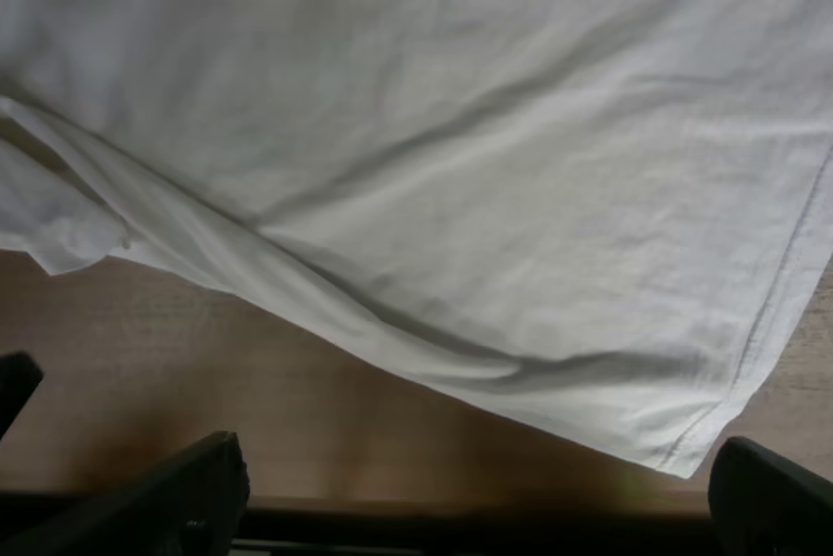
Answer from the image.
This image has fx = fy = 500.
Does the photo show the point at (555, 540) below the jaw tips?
Yes.

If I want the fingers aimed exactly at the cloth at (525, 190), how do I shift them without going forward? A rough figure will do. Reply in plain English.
About 0.02 m right and 0.01 m up.

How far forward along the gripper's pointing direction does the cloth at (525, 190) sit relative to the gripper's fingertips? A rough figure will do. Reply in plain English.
About 0.16 m, forward only.

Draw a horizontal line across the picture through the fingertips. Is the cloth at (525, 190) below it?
No.

